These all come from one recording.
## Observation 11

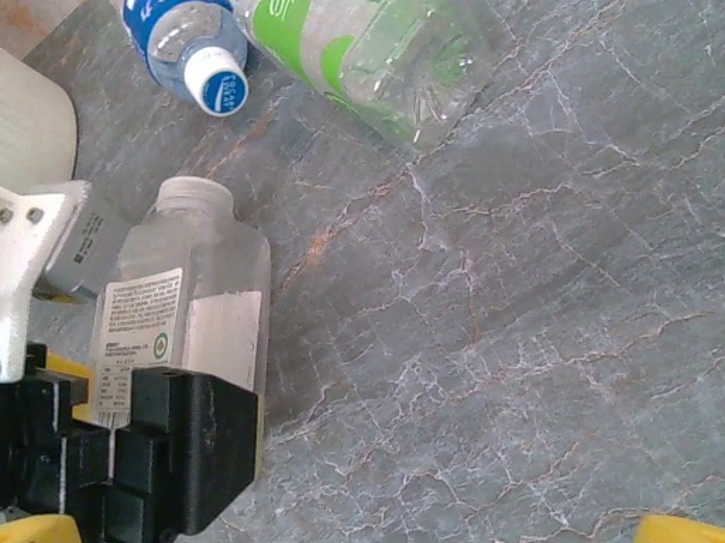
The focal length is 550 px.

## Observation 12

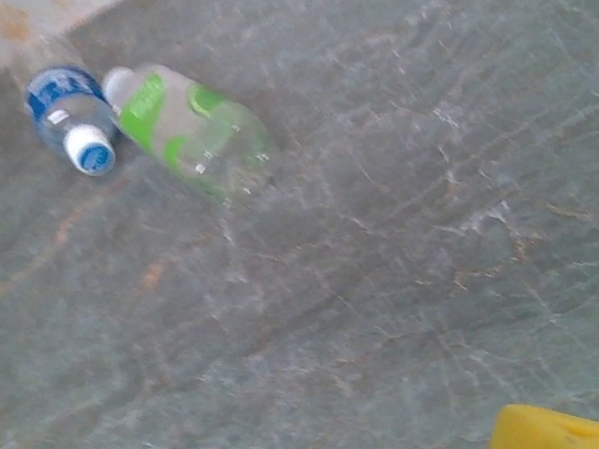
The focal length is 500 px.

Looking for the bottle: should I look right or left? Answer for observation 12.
Left.
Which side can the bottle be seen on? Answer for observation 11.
Left.
